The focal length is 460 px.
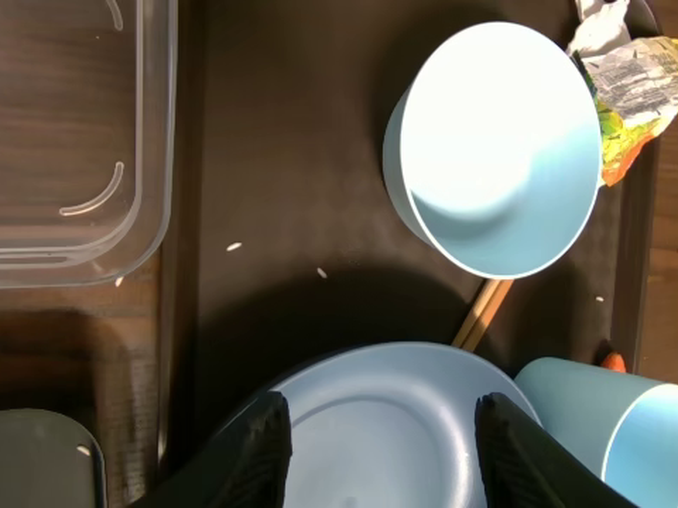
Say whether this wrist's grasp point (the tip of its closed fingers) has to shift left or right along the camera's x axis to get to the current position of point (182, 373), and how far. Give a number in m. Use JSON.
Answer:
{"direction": "left", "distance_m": 0.079}

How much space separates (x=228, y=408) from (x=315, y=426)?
0.147 ft

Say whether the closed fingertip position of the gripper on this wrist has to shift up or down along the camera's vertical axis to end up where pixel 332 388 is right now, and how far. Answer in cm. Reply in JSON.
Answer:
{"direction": "down", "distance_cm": 3.4}

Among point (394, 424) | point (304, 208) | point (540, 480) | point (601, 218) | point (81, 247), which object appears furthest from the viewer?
point (601, 218)

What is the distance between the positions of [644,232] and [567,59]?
0.167m

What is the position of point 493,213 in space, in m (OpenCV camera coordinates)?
(0.088, -0.023, 0.254)

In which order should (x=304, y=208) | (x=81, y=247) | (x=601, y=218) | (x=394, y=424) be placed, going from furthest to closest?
(x=601, y=218)
(x=394, y=424)
(x=304, y=208)
(x=81, y=247)

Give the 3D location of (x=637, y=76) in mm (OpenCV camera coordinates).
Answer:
(168, -100, 241)

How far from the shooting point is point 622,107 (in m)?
0.232

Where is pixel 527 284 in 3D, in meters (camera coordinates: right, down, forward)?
(0.118, 0.019, 0.277)

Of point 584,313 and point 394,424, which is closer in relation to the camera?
point 394,424

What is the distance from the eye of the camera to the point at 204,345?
8.60 inches

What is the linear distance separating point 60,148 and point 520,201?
0.223 m

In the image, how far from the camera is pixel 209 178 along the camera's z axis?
214 millimetres

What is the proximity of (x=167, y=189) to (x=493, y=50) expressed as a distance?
0.551ft

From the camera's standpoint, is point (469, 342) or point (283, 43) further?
point (469, 342)

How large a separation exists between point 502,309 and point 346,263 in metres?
0.105

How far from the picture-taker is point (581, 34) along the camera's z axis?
10.10 inches

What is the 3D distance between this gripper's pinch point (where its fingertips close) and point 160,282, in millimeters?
148

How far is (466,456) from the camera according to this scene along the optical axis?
0.269 m

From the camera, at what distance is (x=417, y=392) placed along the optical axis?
255 mm

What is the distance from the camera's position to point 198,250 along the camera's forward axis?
8.45 inches

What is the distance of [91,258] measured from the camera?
0.203 m

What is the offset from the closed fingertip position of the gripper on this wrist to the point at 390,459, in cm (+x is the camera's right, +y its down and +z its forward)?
(2.0, 8.0, 15.7)

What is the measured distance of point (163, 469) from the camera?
21.7 centimetres

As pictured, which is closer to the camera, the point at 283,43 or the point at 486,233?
the point at 283,43

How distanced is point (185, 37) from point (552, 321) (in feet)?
0.855
